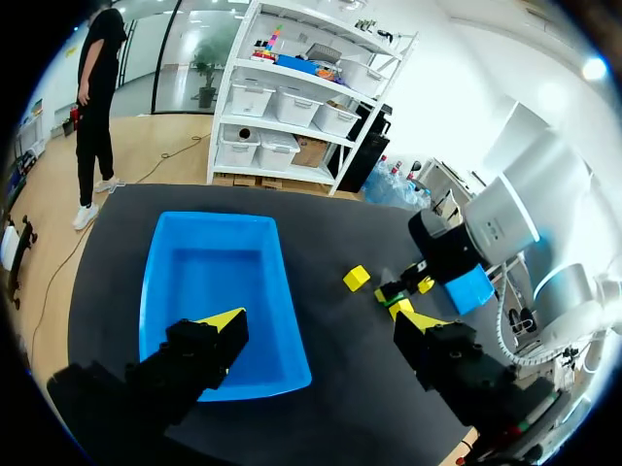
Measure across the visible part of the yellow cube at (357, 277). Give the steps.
Actual span ~ 4.3 cm
Edge pixels: (347, 286), (365, 270)
Span in pixels = sqrt((365 - 347)**2 + (286 - 270)**2) = 24 px
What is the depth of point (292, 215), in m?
0.418
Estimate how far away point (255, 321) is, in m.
0.249
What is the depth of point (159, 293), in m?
0.190
